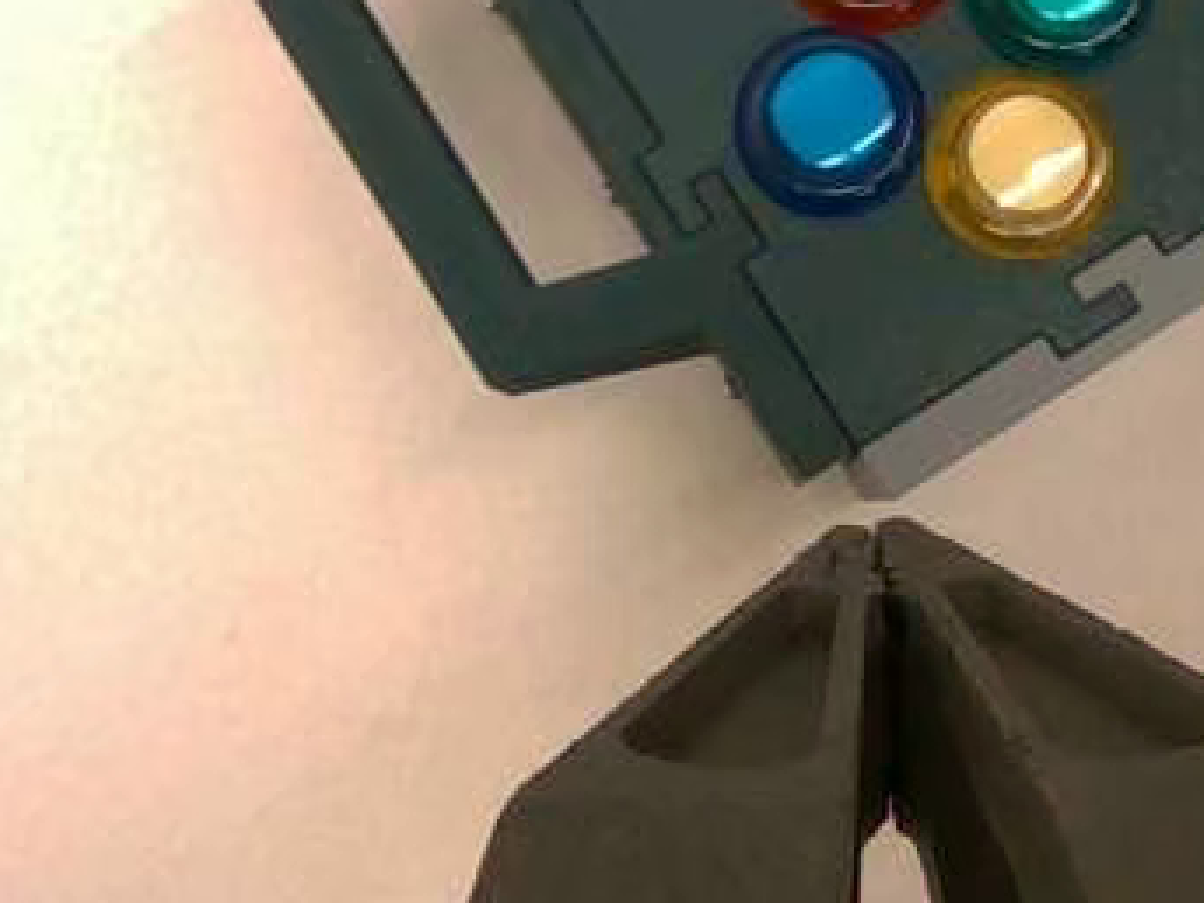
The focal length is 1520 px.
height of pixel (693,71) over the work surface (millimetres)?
88 mm
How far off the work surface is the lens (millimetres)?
342 mm
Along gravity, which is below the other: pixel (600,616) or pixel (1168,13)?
pixel (600,616)
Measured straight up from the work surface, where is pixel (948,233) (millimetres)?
88 mm
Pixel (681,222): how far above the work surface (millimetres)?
87 mm
